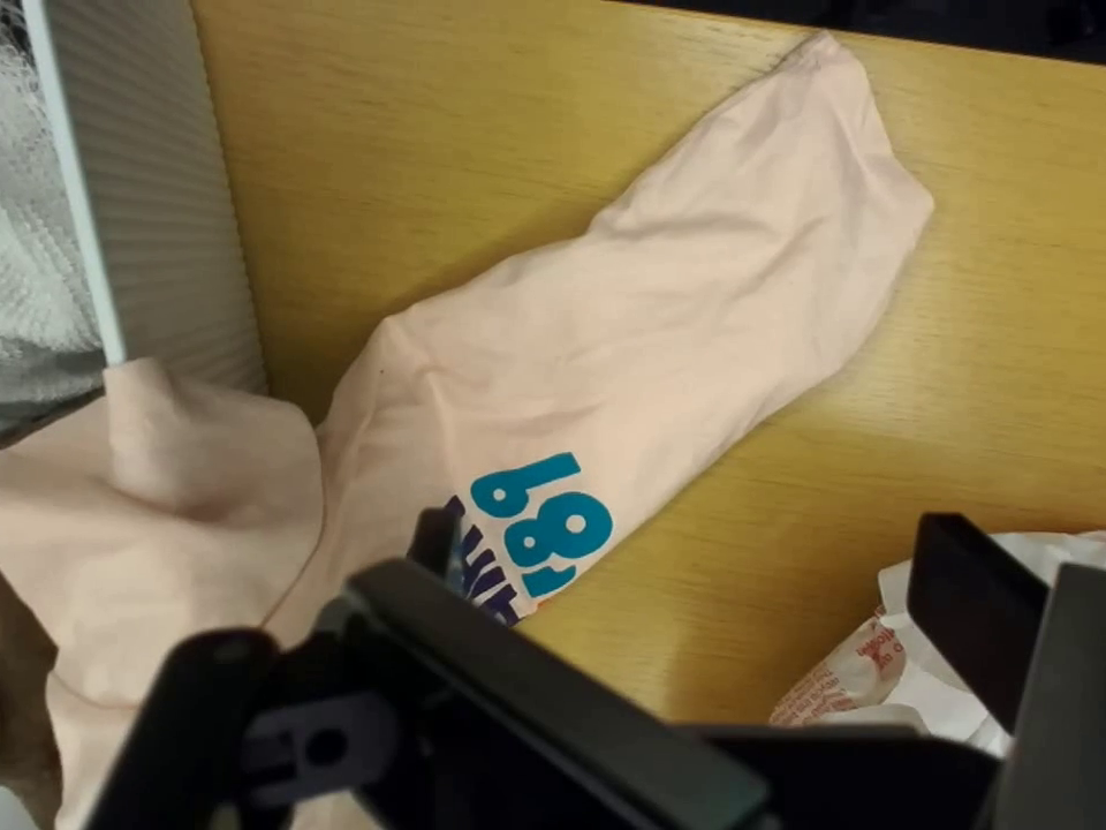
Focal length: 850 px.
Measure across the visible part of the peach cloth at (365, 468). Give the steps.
True size ≈ 36.2 cm
Edge pixels: (43, 623), (930, 199)
Size in pixels = √((930 - 43)² + (623 - 199)²) = 983 px
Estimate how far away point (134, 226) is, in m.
0.251
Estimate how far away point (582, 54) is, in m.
0.364
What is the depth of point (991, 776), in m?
0.088
